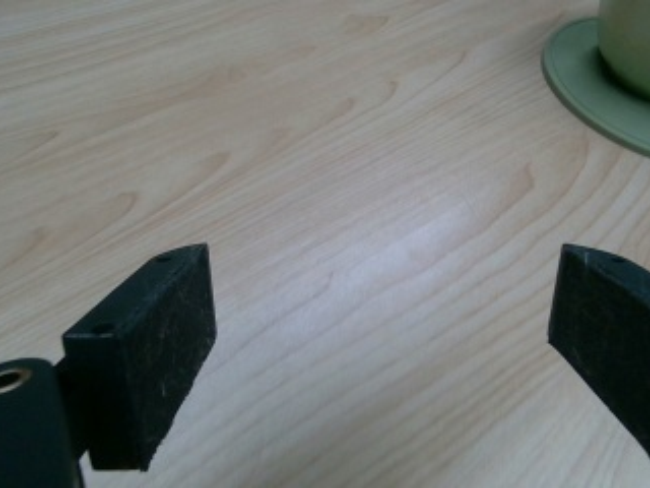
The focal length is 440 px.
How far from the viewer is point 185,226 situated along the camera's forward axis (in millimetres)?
208

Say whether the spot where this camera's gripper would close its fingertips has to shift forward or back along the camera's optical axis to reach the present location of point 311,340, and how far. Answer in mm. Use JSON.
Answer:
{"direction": "forward", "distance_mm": 66}

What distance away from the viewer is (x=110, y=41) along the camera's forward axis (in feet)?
0.947

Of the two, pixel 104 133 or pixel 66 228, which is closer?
pixel 66 228

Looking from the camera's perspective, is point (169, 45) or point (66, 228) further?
point (169, 45)

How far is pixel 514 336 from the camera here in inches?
7.21

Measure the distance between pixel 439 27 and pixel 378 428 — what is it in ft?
0.921

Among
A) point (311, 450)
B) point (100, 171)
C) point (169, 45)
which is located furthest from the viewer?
point (169, 45)

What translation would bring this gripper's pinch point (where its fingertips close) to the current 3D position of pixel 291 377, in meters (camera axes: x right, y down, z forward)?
(-0.026, 0.044, 0.058)

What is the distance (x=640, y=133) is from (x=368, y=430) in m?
0.235

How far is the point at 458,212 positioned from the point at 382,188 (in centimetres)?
4.0

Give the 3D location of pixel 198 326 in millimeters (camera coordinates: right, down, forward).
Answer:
(-26, 17, 91)

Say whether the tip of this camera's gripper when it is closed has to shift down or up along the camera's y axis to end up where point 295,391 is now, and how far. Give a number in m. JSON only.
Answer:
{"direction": "down", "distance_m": 0.048}

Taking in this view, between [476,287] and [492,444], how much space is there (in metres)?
0.065

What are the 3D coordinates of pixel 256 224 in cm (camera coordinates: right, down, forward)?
(-3.2, -0.9, 21.0)

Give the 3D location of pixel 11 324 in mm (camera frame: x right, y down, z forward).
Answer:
(-125, 32, 179)

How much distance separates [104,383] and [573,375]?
17.6 cm

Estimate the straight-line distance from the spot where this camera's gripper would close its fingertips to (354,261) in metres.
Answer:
0.088

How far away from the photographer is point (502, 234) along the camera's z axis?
0.213 metres

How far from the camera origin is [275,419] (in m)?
0.162

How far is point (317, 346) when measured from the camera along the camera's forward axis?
0.178m

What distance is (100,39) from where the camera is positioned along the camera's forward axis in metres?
0.289

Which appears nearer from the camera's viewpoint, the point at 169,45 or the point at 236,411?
the point at 236,411

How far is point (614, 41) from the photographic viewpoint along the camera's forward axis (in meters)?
0.258

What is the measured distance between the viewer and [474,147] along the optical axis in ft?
0.808

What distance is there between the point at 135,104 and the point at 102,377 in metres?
0.227

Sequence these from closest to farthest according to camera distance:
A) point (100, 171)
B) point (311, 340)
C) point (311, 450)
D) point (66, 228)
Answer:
point (311, 450), point (311, 340), point (66, 228), point (100, 171)
